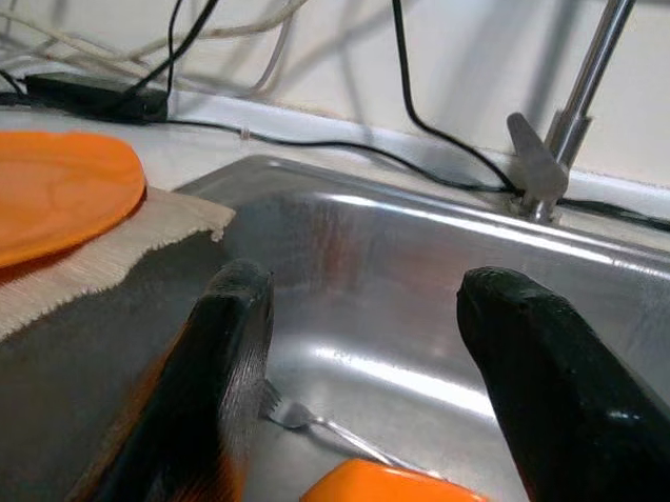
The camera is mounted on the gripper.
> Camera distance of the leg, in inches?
not visible
